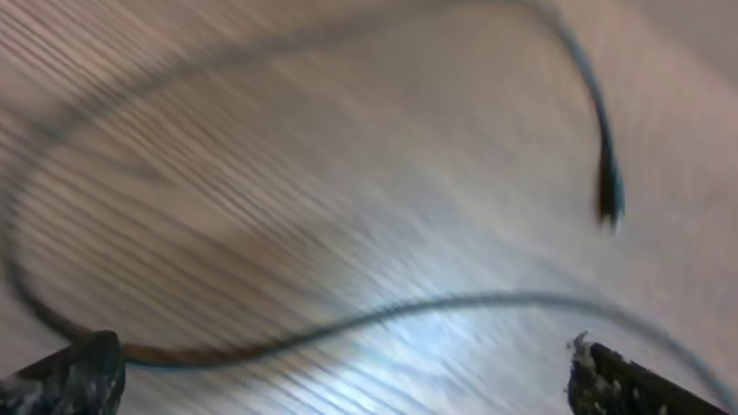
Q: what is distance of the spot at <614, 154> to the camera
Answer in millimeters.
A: 274 mm
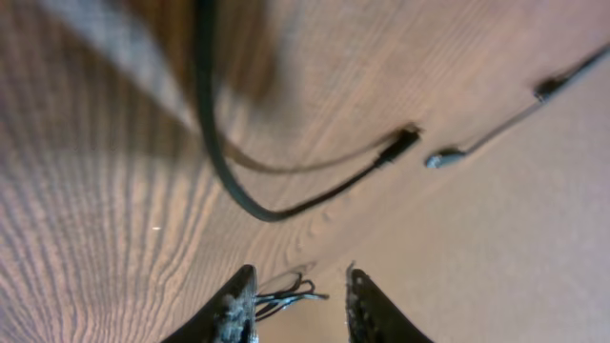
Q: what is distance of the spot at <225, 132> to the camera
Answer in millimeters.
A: 99 mm
